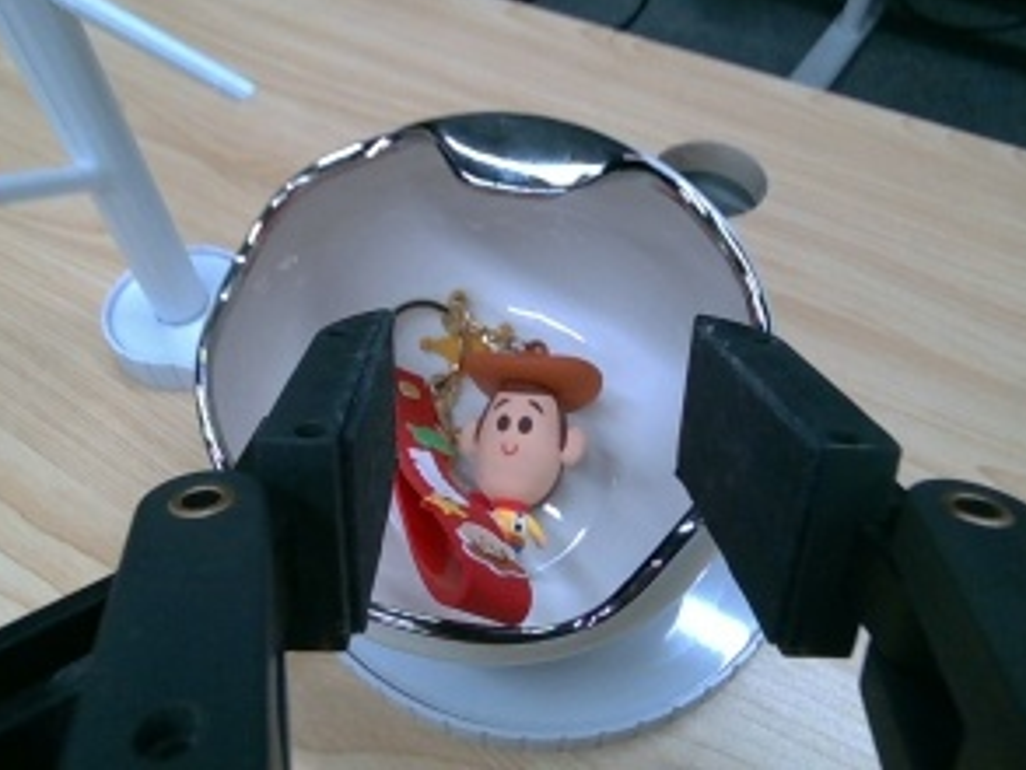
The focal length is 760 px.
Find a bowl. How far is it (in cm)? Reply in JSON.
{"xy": [544, 250], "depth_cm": 23.3}
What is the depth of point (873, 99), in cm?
142.4
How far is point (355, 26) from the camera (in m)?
0.417
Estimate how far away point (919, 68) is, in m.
1.476
